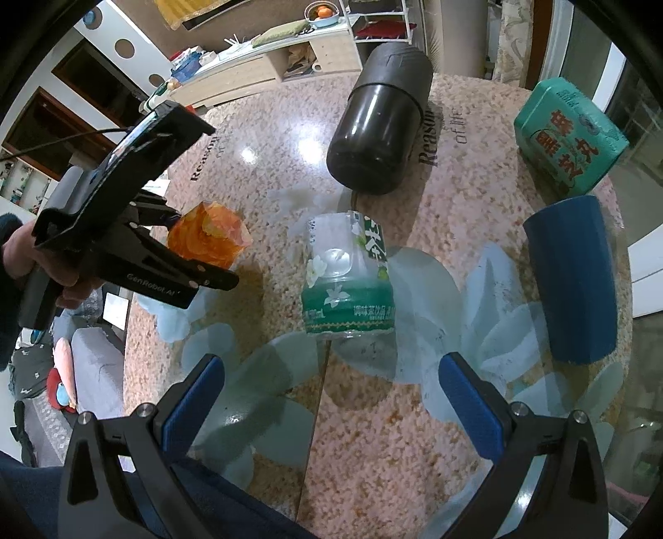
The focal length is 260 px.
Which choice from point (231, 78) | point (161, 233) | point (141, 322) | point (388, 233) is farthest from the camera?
point (231, 78)

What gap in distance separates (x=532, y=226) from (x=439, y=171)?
0.354 feet

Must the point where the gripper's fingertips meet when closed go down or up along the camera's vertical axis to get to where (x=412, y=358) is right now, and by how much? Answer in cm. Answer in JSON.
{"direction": "down", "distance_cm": 2.4}

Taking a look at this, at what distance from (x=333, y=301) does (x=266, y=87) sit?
6.681ft

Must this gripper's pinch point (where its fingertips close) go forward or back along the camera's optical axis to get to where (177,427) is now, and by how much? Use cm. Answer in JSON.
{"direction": "back", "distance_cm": 6.7}

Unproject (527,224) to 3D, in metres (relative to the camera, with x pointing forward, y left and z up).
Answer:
(0.150, -0.149, 0.044)

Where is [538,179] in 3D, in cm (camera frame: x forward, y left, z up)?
(18.4, -21.2, 10.6)

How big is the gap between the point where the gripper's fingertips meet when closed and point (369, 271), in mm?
54

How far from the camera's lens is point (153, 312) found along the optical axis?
28.3cm

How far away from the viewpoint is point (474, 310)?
18.2cm

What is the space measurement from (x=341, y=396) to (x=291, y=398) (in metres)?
0.046

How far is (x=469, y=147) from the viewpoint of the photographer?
0.212m

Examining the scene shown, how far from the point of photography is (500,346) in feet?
0.553

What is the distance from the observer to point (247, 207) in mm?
269

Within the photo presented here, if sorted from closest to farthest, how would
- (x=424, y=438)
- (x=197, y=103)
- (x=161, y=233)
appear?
(x=424, y=438)
(x=161, y=233)
(x=197, y=103)

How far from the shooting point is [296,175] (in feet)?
0.854

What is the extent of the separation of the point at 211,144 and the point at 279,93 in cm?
13.7

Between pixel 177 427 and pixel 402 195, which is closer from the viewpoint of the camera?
pixel 177 427

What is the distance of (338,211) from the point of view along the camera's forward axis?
0.770 ft

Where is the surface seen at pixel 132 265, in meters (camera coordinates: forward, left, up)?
(0.113, 0.117, 0.009)

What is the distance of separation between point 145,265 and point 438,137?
287mm

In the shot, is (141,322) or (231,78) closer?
(141,322)

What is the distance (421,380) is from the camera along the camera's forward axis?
18.2cm

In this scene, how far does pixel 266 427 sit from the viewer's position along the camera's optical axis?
8.11 inches

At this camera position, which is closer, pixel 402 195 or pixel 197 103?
pixel 402 195

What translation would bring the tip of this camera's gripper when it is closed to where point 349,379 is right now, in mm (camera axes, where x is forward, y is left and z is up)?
(68, -12, -44)

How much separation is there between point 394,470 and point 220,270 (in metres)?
0.223
